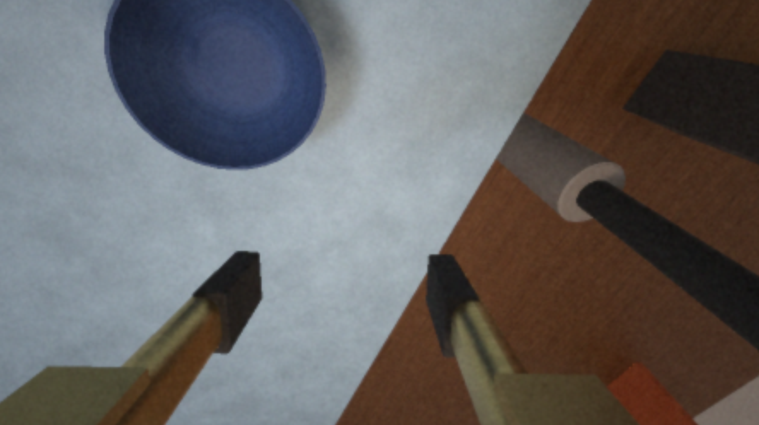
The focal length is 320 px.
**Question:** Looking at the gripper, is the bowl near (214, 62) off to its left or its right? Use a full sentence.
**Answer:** To line up with the bowl near (214, 62), the gripper must shift left.

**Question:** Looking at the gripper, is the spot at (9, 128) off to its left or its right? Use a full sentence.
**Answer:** To line up with the spot at (9, 128), the gripper must shift left.

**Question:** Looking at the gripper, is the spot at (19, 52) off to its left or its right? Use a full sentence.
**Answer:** To line up with the spot at (19, 52), the gripper must shift left.

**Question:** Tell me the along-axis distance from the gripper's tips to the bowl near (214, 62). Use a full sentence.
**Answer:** Along the gripper's pointing direction, the bowl near (214, 62) lies ahead of the fingertips by 16.8 cm.

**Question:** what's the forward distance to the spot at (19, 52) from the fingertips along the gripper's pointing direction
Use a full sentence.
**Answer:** Along where the gripper points, the separation between its tips and the spot at (19, 52) is 14.5 cm.

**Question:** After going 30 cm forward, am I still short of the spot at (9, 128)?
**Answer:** no

